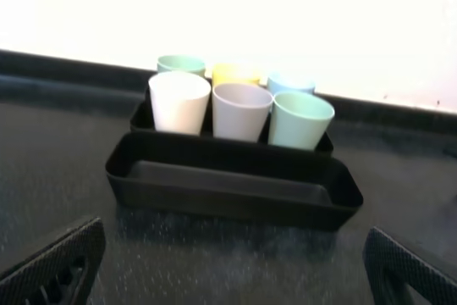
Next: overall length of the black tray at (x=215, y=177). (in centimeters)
About 26.1 cm, I think.
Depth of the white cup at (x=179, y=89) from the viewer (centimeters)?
It's 35.6 cm away.
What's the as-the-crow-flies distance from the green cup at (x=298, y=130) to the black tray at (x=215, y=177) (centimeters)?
Close to 11.4 cm.
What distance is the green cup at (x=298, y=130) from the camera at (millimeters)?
It's roughly 324 mm from the lens.
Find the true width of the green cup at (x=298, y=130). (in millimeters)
66 mm
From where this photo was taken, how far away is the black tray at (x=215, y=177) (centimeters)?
33.8 cm or so.
